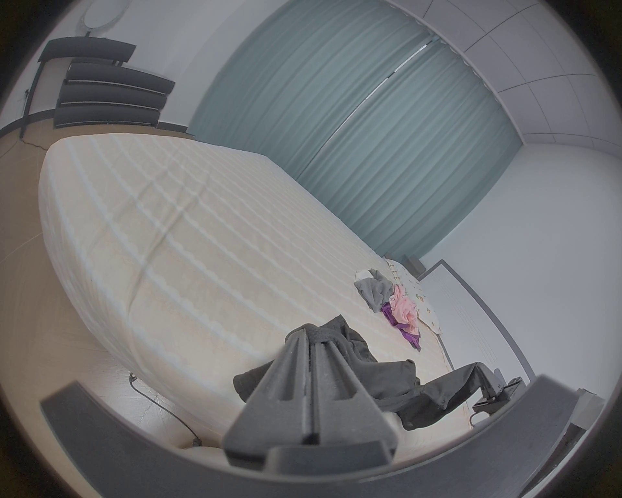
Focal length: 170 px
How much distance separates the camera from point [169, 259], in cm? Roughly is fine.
23 cm
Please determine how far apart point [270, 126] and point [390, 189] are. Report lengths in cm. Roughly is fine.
142 cm
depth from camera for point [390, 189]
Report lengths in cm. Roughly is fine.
159 cm
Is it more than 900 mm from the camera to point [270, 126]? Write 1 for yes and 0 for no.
1
